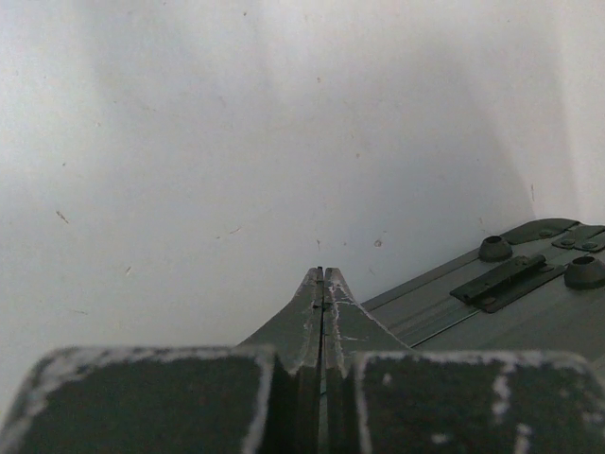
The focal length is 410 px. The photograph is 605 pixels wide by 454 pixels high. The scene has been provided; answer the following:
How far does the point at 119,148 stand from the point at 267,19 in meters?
0.084

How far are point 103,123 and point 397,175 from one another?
136 mm

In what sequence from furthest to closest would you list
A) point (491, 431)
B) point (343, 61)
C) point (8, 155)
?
point (343, 61) → point (8, 155) → point (491, 431)

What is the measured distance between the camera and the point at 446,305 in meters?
0.178

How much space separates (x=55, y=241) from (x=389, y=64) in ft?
0.557

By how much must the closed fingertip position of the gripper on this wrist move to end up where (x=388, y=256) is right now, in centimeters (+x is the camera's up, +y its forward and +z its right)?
(0.3, 6.5, 3.8)

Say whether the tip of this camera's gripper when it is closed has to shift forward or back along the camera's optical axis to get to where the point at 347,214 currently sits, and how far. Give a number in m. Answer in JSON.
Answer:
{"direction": "forward", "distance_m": 0.055}

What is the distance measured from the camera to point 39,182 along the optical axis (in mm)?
167

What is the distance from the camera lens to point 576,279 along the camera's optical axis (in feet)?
0.500

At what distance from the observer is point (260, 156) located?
0.618 ft

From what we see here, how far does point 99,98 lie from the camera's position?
0.168m

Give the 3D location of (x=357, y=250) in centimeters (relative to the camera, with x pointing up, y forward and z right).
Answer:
(-1.2, 20.8, 2.9)

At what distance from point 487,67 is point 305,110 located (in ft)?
0.346

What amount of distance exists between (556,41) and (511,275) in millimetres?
147

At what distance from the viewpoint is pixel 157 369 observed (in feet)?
0.113

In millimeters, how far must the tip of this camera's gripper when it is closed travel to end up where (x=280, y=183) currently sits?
62

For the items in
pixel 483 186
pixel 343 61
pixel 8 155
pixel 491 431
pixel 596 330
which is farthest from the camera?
pixel 483 186

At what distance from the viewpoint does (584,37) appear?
0.227 m

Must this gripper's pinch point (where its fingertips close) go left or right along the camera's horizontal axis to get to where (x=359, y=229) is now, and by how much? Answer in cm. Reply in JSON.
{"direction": "right", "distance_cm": 2.1}

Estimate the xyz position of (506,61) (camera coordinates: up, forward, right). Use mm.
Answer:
(91, 215, 112)

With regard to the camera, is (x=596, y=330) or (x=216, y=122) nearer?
(x=596, y=330)

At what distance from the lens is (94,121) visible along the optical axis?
0.169m

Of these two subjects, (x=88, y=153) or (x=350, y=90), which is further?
(x=350, y=90)

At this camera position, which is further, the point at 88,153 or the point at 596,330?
the point at 88,153

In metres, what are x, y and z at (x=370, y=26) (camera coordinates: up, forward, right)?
(0.096, 0.193, 0.033)

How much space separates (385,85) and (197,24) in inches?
3.56

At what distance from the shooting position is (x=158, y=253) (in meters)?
0.183
